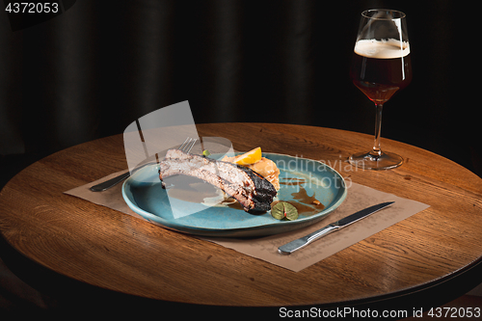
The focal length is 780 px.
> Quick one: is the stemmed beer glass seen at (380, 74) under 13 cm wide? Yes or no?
Yes
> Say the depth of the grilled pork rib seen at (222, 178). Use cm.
The grilled pork rib seen at (222, 178) sits about 96.8 cm away.
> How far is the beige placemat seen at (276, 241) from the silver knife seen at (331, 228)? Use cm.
It comes to 6.7 cm.
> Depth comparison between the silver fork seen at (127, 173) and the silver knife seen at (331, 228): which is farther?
The silver fork, it's more distant.
